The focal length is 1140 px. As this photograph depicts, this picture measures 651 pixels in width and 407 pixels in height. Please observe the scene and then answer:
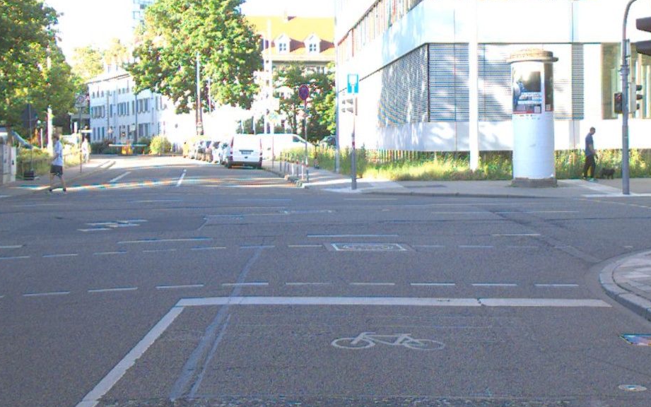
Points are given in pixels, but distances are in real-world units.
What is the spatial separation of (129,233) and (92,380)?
12244 mm

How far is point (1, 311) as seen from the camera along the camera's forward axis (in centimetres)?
1153

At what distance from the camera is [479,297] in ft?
38.4

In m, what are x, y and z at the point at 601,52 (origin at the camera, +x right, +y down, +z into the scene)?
(11.64, -6.04, 47.21)

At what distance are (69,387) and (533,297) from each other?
18.1ft

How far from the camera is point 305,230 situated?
1925 centimetres

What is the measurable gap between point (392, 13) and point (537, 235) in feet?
136

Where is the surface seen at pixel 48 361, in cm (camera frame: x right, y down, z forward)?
(-207, 112, 878)

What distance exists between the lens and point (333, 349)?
8.71 m

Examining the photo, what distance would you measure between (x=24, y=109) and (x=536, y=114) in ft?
98.1

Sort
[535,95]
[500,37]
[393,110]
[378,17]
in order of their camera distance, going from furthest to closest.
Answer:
[378,17] > [393,110] > [500,37] > [535,95]

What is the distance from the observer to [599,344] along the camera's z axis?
29.4 feet

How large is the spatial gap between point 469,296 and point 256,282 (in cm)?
247

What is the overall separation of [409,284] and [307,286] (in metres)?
1.13

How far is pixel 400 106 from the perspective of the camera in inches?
2190

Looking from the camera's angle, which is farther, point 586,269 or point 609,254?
point 609,254

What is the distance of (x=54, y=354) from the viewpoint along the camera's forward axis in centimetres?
886

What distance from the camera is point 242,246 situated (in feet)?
55.2

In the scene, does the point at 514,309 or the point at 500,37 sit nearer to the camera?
the point at 514,309

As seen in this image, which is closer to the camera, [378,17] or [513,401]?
[513,401]

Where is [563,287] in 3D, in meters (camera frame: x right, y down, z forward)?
(2.60, 0.87, 12.40)

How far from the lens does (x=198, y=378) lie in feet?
25.4

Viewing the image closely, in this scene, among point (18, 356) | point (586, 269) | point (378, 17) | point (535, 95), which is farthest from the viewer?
point (378, 17)
